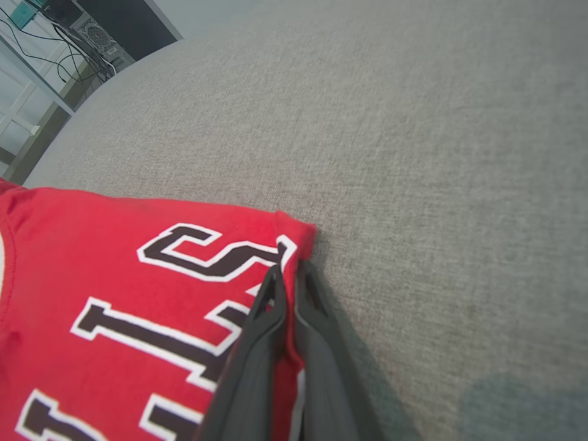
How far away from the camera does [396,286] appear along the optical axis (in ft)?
0.287

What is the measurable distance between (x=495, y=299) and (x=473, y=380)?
21mm

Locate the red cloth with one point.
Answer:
(79,293)

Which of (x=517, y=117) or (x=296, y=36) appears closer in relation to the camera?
(x=517, y=117)

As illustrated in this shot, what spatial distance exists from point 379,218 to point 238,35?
223 millimetres

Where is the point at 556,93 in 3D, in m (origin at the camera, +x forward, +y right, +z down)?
(0.092, 0.079, -0.038)

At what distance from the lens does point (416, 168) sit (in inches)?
4.05

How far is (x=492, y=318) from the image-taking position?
0.073 m

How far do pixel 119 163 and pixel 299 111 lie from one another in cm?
17.2

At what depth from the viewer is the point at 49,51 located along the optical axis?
1550 millimetres

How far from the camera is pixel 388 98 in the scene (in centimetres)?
12.6

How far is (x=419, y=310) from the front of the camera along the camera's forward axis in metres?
0.082

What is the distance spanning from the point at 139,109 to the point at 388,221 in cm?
27.5

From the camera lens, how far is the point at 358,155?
0.389ft

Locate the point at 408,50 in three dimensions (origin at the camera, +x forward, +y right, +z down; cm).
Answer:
(13.5, 4.9, -7.3)

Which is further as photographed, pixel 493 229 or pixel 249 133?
pixel 249 133

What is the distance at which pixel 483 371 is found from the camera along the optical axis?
0.069 m

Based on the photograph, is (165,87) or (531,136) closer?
(531,136)
